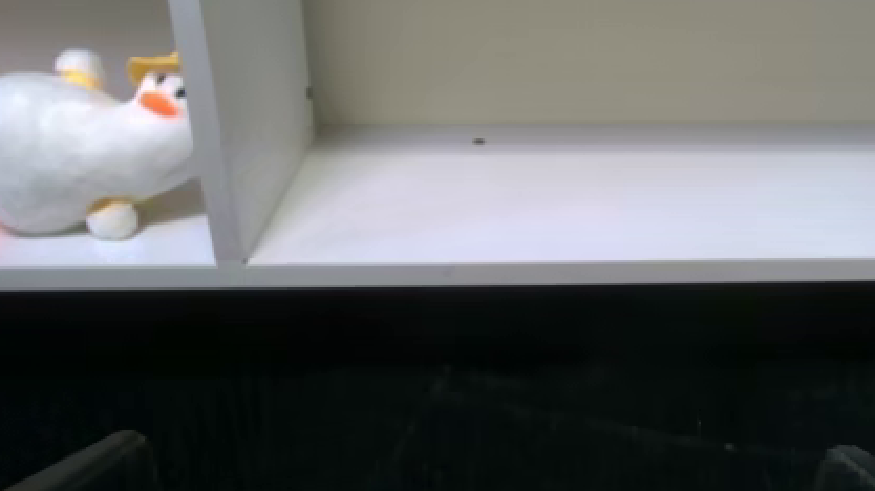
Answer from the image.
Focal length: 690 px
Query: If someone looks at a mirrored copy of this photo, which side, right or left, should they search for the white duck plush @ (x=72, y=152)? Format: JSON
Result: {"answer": "right"}
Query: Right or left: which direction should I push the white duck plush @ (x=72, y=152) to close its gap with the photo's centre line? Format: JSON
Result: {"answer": "right"}
